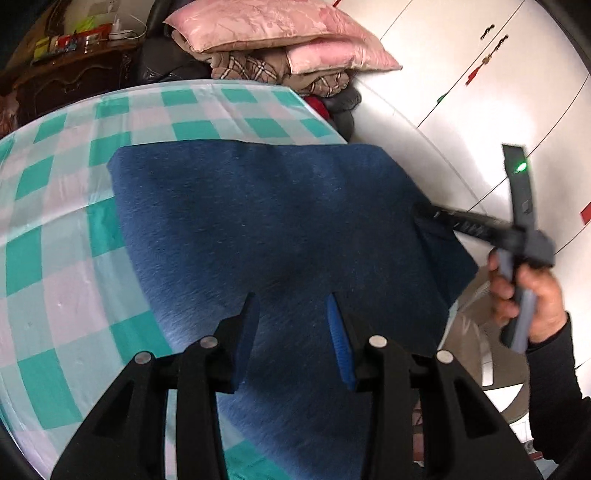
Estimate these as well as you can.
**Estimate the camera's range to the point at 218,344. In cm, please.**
That's 7.2 cm.

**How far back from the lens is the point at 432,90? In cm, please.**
Maybe 63.6 cm.

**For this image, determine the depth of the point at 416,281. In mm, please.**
Its depth is about 199 mm.

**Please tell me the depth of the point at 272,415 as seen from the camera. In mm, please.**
Around 105 mm.

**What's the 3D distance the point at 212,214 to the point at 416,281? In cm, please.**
About 19.3 cm apart.

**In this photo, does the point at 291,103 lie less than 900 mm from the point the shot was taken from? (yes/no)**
Yes.

